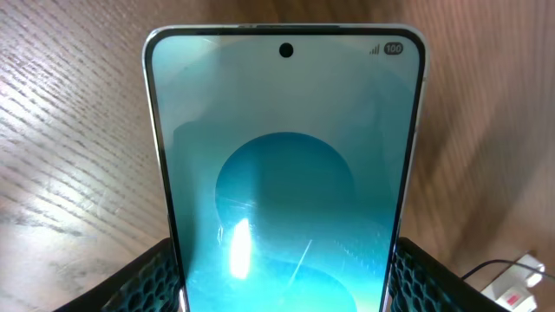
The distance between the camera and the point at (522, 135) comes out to 12.7 inches.
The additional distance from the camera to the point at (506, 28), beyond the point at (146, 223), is 1.3 inches.
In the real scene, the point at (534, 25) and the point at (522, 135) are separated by 5.2 inches, point to point.
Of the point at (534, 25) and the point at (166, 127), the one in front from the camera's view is the point at (166, 127).
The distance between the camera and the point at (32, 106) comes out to 5.8 inches.
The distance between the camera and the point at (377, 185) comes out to 3.2 inches.
